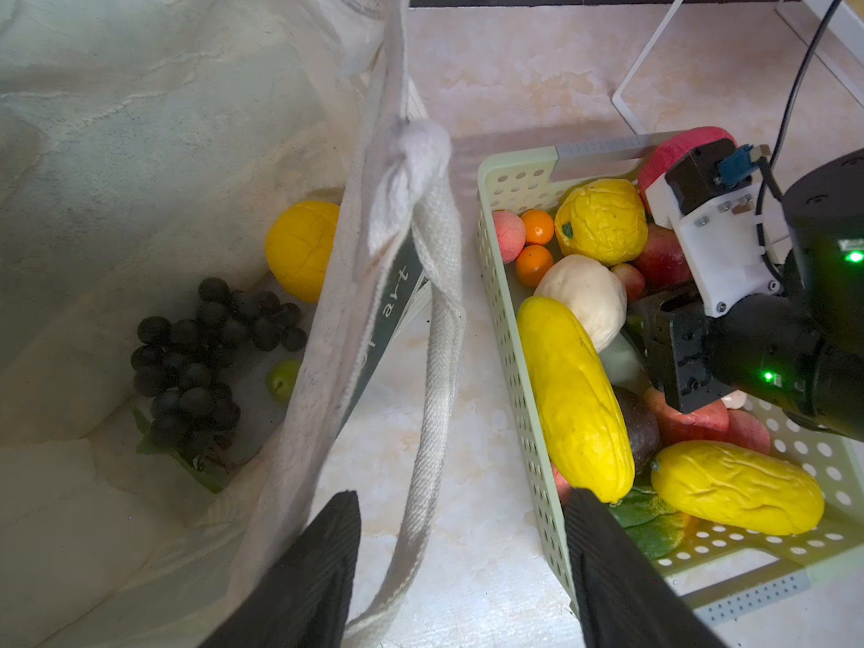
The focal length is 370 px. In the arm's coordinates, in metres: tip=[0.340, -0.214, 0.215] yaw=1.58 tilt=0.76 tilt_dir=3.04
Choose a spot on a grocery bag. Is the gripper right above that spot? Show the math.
Grocery bag: pixel (100, 164)
Spot straight below the gripper: (429, 454)
Offset right in the picture: about -0.183 m
Offset up in the picture: about 0.146 m
Picture right, in the arm's axes = (cos(yaw), sin(yaw)) = (cos(1.58), sin(1.58)) = (-0.009, 1.000)
Picture up, in the arm's axes = (-sin(yaw), cos(yaw)) = (-1.000, -0.009)
Move = offset right * picture right + offset up * picture up = -0.183 * (-0.009, 1.000) + 0.146 * (-1.000, -0.009) = (-0.144, -0.184) m
Target = tip + move = (0.340, -0.214) + (-0.144, -0.184) = (0.196, -0.398) m
Length of the move = sqrt((-0.144)^2 + (-0.184)^2) = 0.234 m
Lined up (within 0.02 m)? 0.234 >= 0.02, so no
